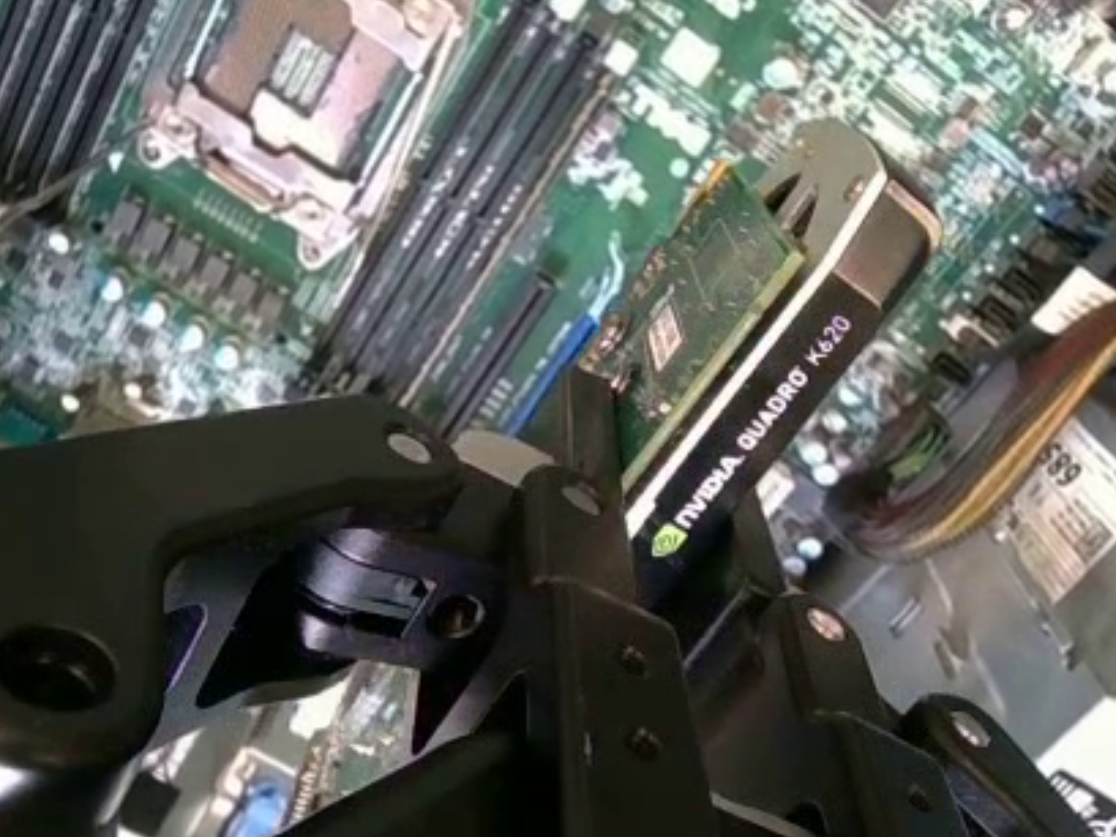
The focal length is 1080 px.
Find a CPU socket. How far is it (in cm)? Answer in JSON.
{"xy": [312, 64], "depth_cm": 31.9}
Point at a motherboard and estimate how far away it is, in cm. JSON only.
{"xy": [331, 124], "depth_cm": 32.6}
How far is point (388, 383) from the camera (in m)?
0.363
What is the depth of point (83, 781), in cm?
6.4
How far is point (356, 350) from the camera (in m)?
0.358
